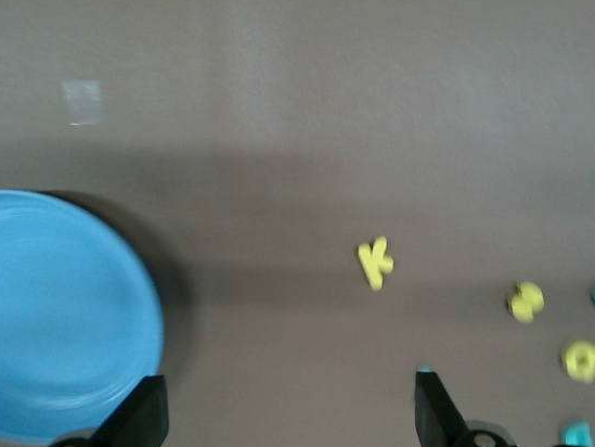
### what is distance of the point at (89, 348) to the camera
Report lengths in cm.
Roughly 33.6 cm.

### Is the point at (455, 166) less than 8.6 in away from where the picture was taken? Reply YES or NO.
NO

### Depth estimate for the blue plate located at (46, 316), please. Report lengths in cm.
About 33.2 cm from the camera.

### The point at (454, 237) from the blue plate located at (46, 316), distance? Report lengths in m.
It's about 0.317 m.

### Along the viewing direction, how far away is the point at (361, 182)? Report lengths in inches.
It's 11.8 in away.

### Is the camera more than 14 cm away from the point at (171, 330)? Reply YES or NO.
YES

